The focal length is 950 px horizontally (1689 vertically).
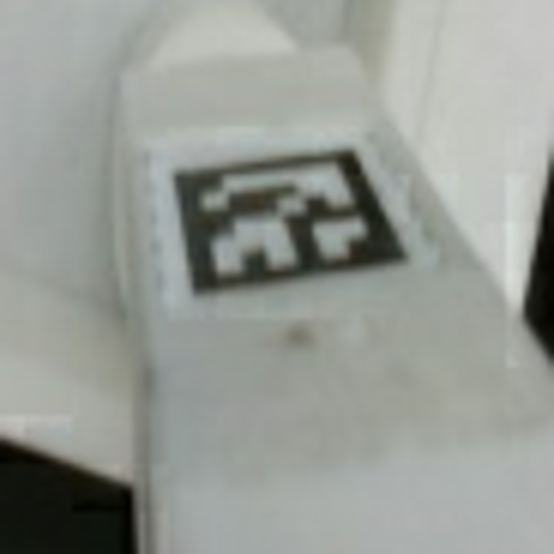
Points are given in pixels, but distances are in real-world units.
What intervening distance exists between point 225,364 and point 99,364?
7.3cm

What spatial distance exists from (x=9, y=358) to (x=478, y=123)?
7.1 cm

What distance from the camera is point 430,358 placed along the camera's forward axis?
74 mm

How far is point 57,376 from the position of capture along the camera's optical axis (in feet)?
0.445

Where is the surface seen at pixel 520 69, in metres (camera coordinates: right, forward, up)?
(0.036, 0.141, 0.017)

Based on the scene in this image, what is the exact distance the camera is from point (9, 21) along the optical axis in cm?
15.2

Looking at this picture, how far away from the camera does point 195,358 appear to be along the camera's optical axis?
0.076m

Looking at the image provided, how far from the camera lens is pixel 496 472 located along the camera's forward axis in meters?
0.069

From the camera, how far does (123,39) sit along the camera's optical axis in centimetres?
15.6

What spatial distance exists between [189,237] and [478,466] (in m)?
0.031

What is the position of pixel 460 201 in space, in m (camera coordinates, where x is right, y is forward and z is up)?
(0.028, 0.143, 0.006)

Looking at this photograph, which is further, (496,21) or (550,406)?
(496,21)

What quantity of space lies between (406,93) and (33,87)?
0.061 m

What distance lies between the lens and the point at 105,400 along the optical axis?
5.41 inches

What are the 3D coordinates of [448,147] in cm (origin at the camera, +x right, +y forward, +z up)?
(2.6, 14.1, 1.1)

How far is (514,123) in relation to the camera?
0.142 m

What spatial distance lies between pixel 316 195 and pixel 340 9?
0.240 ft

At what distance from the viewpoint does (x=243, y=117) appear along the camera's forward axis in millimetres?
103

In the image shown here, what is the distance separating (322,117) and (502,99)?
0.161ft
